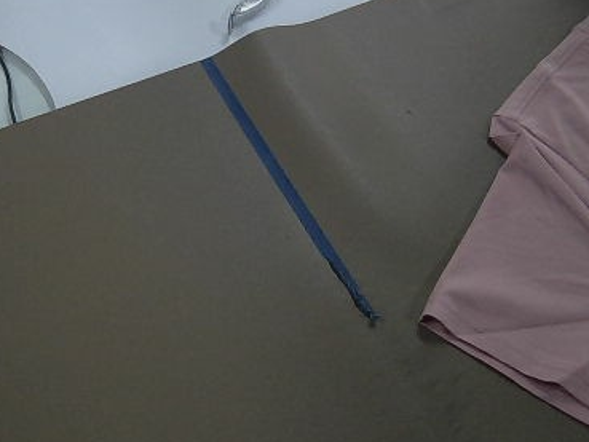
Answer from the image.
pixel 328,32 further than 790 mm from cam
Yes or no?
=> No
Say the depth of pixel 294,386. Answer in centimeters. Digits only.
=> 46.4
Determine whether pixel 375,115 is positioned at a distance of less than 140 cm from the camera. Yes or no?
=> Yes
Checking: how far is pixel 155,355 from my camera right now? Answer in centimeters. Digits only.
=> 46.2
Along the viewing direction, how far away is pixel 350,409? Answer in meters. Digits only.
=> 0.461
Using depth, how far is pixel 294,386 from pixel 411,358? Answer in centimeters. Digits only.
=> 7.8
